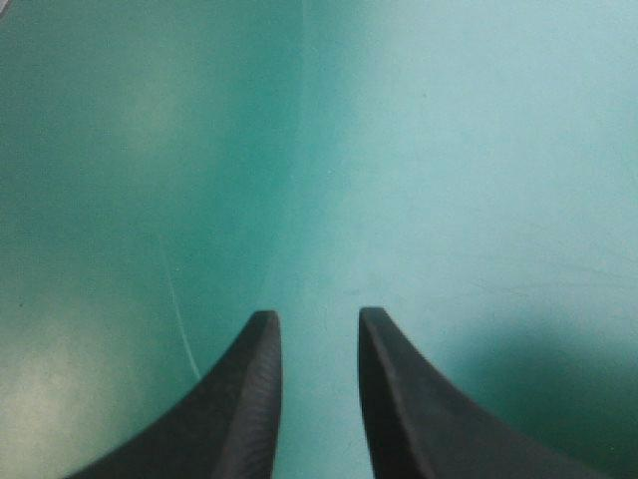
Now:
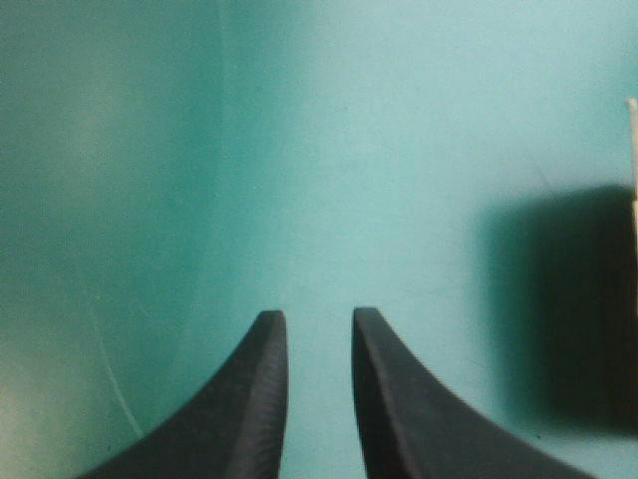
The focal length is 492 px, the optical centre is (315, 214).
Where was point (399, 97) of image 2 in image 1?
[479, 86]
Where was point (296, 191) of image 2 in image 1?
[370, 178]
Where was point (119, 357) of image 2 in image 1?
[195, 329]
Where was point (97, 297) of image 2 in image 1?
[176, 270]
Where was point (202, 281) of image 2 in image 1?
[275, 262]
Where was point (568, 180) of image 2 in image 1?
out of view
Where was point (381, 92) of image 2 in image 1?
[460, 81]
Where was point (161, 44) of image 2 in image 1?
[244, 28]
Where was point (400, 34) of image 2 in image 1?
[483, 21]
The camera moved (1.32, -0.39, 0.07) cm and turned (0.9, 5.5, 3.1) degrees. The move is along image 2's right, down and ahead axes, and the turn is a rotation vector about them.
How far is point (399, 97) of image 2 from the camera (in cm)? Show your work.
In image 1: (479, 86)
Lens distortion: small
Corrected for the turn = (479, 86) rotated by (-0.9, -5.5, -3.1) degrees = (421, 90)
Parallax in x = 421 - 399 = 22 px
Pixels from centre = 421 - 315 = 106 px
Depth = (focal length * move right - pixels from centre * move ahead) / parallax = (492 * 1.32 - 106 * 0.07) / 22 = (649.44 - 7.42) / 22 = 642.02 / 22 = 29.2 cm
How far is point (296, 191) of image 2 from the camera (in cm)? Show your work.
In image 1: (370, 178)
Lens distortion: small
Corrected for the turn = (370, 178) rotated by (-0.9, -5.5, -3.1) degrees = (321, 184)
Parallax in x = 321 - 296 = 25 px
Pixels from centre = 321 - 315 = 6 px
Depth = (focal length * move right - pixels from centre * move ahead) / parallax = (492 * 1.32 - 6 * 0.07) / 25 = (649.44 - 0.42) / 25 = 649.02 / 25 = 26.0 cm
